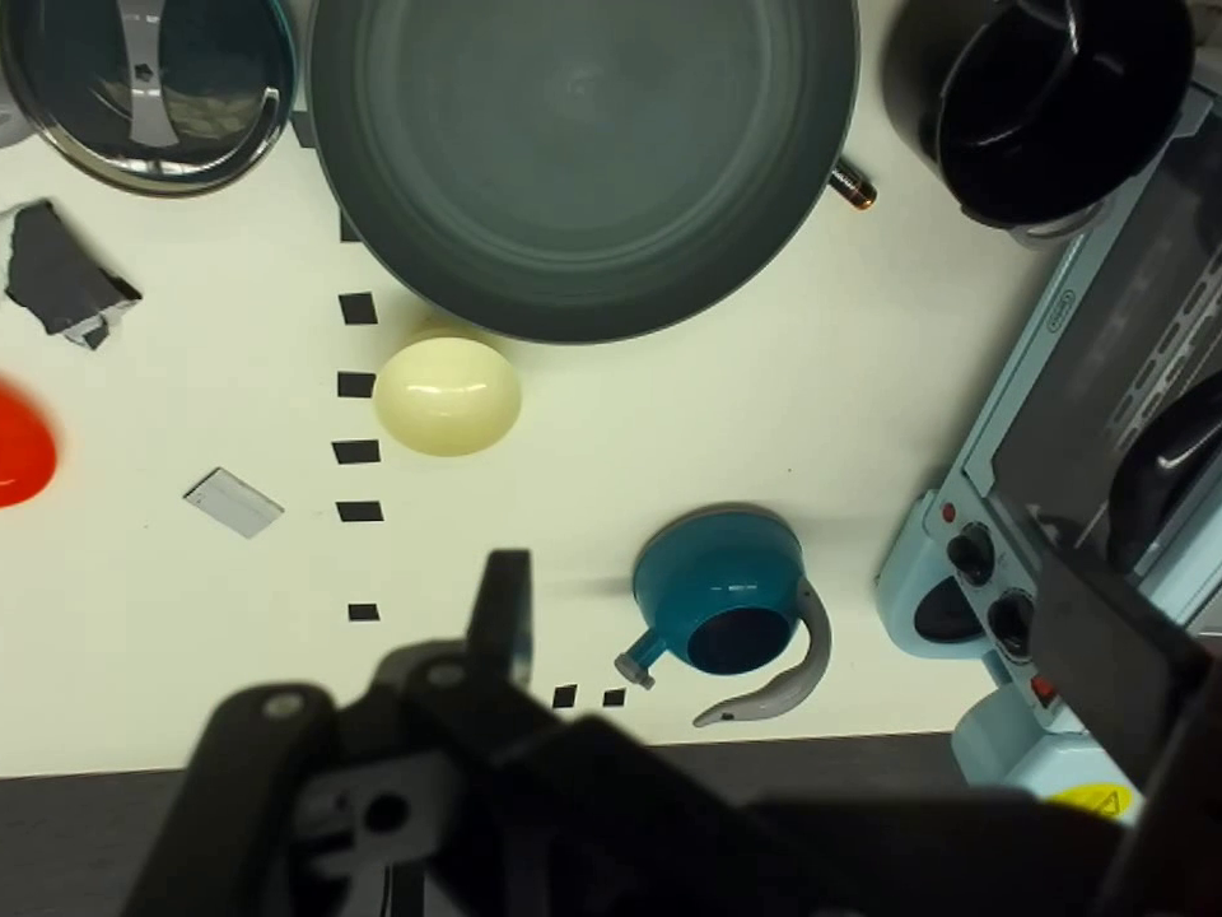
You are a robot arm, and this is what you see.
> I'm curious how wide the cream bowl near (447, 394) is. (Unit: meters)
About 0.08 m.
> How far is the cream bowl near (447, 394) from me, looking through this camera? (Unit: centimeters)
Approximately 53 cm.
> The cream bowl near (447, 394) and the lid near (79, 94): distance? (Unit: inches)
The distance is about 9 in.
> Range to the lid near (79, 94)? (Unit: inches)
The depth is 16 in.
